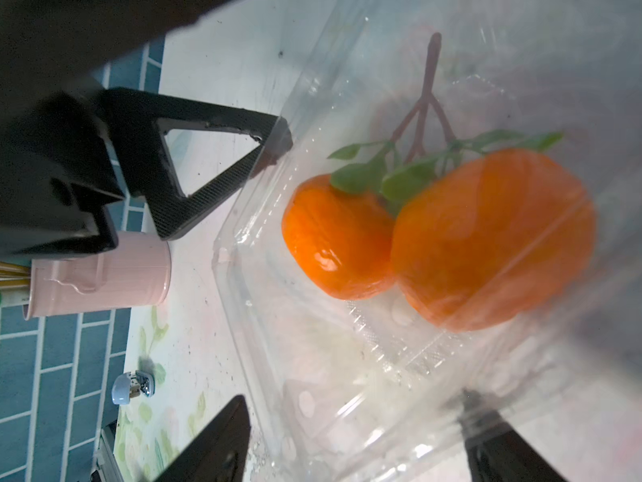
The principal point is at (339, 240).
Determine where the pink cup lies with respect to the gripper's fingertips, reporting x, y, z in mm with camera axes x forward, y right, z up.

(213, -259, 20)

